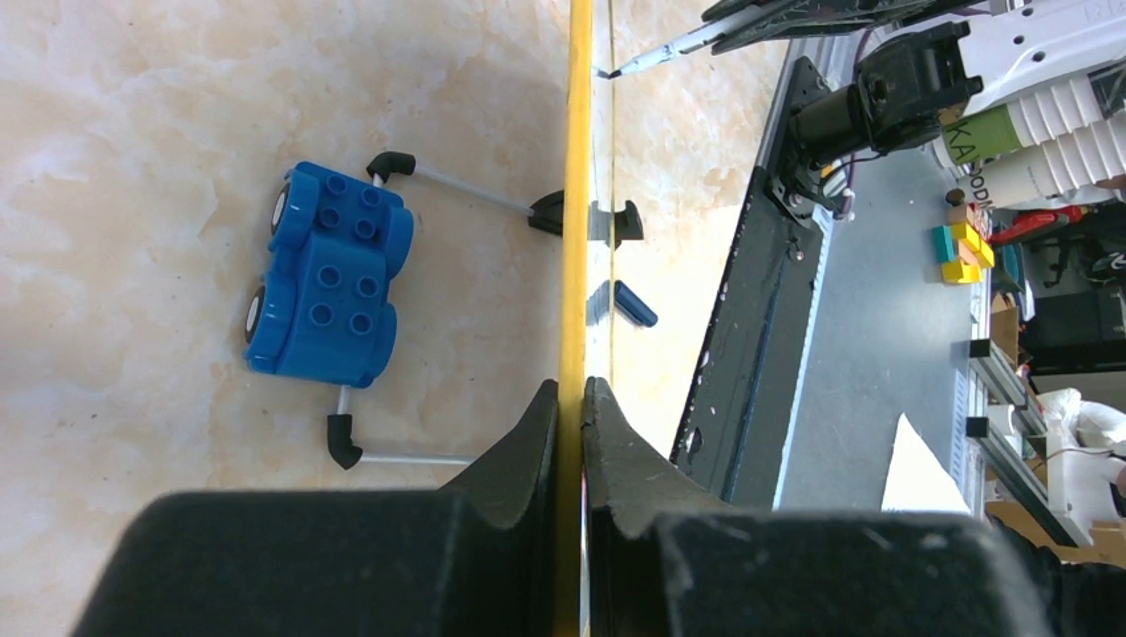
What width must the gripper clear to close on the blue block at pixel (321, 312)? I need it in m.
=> 0.050 m
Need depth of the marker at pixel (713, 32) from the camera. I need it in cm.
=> 29.1 cm
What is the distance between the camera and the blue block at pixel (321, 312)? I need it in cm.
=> 23.2 cm
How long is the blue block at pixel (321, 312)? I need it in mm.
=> 94 mm
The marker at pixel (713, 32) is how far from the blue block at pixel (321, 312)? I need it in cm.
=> 23.3 cm
